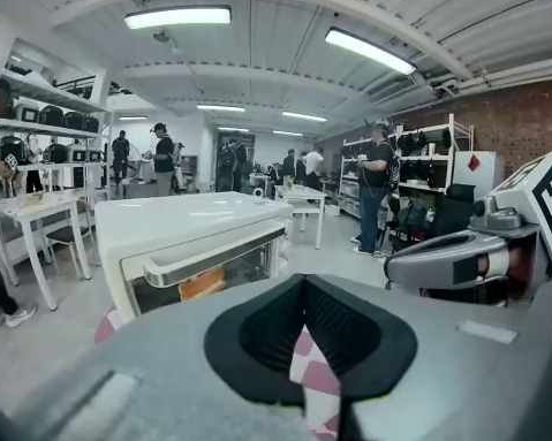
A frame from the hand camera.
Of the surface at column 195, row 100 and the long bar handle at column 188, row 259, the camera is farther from the surface at column 195, row 100.
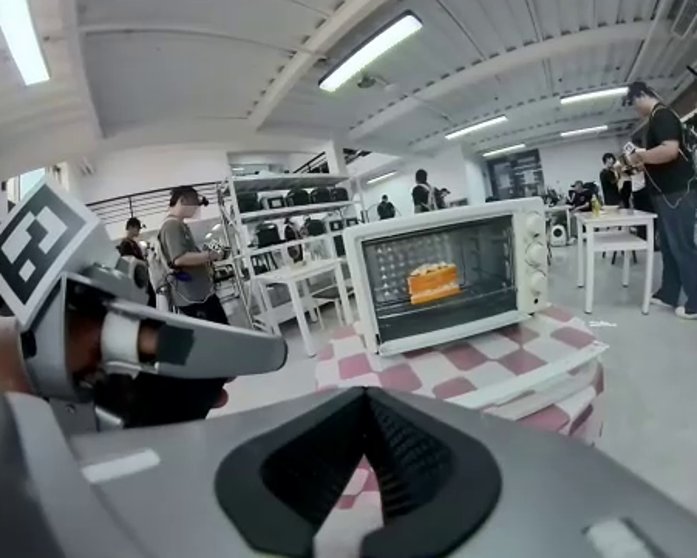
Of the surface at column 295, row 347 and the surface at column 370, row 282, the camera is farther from the surface at column 295, row 347.
